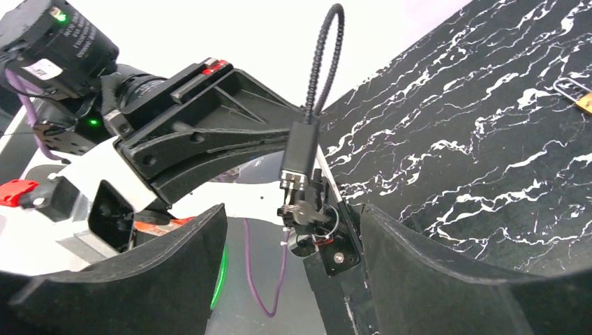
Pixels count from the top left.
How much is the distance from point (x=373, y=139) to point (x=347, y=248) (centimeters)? 22.5 cm
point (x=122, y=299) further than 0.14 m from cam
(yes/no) no
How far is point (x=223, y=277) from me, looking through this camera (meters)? 0.712 m
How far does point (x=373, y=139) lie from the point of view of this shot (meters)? 0.619 m
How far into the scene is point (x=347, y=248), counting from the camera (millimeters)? 555 mm
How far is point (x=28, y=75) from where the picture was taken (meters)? 0.211 m
